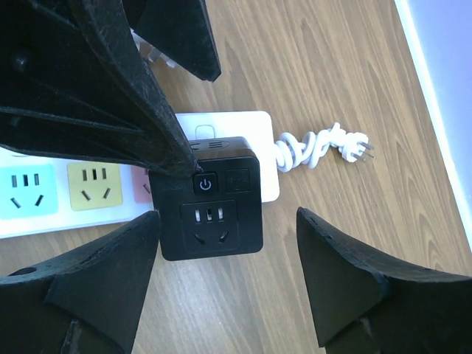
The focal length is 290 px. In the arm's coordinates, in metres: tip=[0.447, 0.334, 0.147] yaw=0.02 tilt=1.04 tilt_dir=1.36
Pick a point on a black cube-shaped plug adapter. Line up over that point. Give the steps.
Black cube-shaped plug adapter: at (210, 210)
Going straight down, the gripper lands at: (219, 216)
Error right in the picture ≈ -0.005 m
Error up in the picture ≈ 0.004 m
Picture right, in the arm's axes = (cos(yaw), sin(yaw)) = (cos(0.02), sin(0.02)) = (1.000, 0.020)
Picture up, in the arm's axes = (-sin(yaw), cos(yaw)) = (-0.020, 1.000)
Move = error right × picture right + error up × picture up = -0.005 × (1.000, 0.020) + 0.004 × (-0.020, 1.000) = (-0.005, 0.004) m
Goal = tip + move = (0.447, 0.334) + (-0.005, 0.004) = (0.442, 0.338) m
Distance to move = √((-0.005)² + 0.004²) = 0.006 m
Lined up before moving (within 0.02 m)? 0.006 < 0.02, so yes
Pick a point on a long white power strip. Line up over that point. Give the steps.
Long white power strip: at (48, 195)
Going straight down, the gripper lands at: (219, 216)
Error right in the picture ≈ -0.099 m
Error up in the picture ≈ 0.016 m
Picture right, in the arm's axes = (cos(yaw), sin(yaw)) = (cos(0.02), sin(0.02)) = (1.000, 0.020)
Picture up, in the arm's axes = (-sin(yaw), cos(yaw)) = (-0.020, 1.000)
Move = error right × picture right + error up × picture up = -0.099 × (1.000, 0.020) + 0.016 × (-0.020, 1.000) = (-0.099, 0.014) m
Goal = tip + move = (0.447, 0.334) + (-0.099, 0.014) = (0.348, 0.348) m
Distance to move = √((-0.099)² + 0.014²) = 0.100 m
Lined up before moving (within 0.02 m)? 0.100 ≥ 0.02, so no
